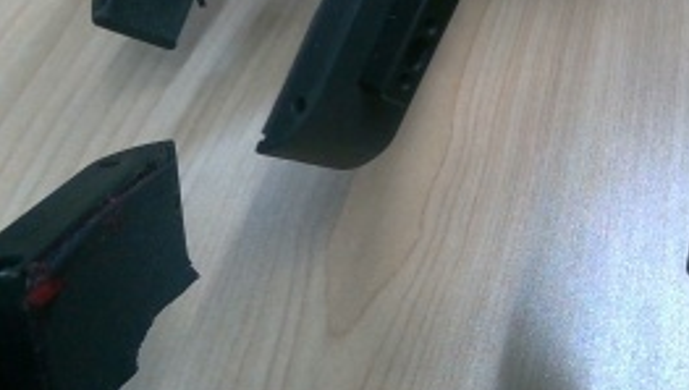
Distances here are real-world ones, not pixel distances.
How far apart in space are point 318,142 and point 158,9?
0.085 meters

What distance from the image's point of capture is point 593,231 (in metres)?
0.142

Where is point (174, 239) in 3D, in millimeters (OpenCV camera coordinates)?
(-24, 6, 83)

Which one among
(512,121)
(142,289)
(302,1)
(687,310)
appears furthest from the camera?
(302,1)

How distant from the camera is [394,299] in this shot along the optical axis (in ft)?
0.455

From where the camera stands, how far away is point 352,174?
0.155m

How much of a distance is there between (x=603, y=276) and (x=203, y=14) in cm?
14.5

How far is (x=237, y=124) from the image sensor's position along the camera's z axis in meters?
0.166

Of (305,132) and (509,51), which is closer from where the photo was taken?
(305,132)

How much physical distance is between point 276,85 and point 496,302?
89mm

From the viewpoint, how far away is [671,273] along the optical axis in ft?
0.444

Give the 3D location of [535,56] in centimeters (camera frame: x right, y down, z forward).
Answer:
(5.9, -4.3, 16.9)

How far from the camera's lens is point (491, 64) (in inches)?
6.63

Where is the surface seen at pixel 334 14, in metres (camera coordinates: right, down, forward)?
(-0.002, -0.029, 0.090)

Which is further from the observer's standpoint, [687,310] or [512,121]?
[512,121]

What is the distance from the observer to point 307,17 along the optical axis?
182 mm

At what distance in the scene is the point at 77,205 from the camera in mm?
67

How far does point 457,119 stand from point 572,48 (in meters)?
0.046

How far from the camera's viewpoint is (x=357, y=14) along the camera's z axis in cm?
8.7

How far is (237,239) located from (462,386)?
2.59 inches

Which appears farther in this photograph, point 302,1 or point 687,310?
point 302,1

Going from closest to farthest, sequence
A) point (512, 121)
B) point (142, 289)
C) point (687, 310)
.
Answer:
point (142, 289) → point (687, 310) → point (512, 121)

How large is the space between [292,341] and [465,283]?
4.3cm
